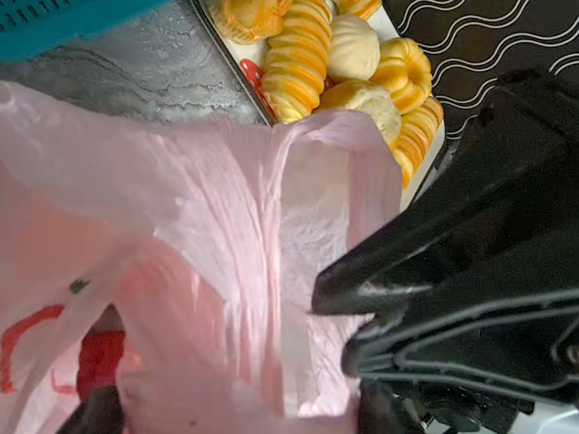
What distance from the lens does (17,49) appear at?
188 millimetres

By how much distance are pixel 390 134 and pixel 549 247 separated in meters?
0.344

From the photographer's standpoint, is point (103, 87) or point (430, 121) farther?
point (430, 121)

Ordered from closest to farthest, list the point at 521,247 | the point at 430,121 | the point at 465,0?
the point at 521,247 < the point at 465,0 < the point at 430,121

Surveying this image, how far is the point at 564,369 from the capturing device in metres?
0.134

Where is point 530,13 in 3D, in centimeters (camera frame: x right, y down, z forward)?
(25.5, -20.7, 46.5)

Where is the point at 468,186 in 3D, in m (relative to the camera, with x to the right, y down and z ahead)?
(0.049, -0.009, 0.123)

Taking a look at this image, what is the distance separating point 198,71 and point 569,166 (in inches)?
12.60

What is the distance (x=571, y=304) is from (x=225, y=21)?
34.2cm

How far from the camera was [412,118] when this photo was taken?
535 mm

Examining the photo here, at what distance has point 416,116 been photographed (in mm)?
538

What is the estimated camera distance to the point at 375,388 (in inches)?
3.65

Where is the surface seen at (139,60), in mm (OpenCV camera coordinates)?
(-130, -127, 338)

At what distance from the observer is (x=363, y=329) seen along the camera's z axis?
0.364 ft

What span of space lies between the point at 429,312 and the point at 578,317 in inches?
1.88

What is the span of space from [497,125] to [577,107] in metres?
0.025

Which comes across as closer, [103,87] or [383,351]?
[383,351]

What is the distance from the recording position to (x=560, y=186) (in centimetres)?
13.0

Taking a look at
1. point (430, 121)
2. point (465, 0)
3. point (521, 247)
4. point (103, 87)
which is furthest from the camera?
point (430, 121)

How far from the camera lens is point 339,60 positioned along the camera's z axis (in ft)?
1.499

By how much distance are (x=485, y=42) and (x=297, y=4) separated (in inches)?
9.58

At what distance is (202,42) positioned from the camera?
14.99 inches

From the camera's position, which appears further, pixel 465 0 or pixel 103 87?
pixel 465 0
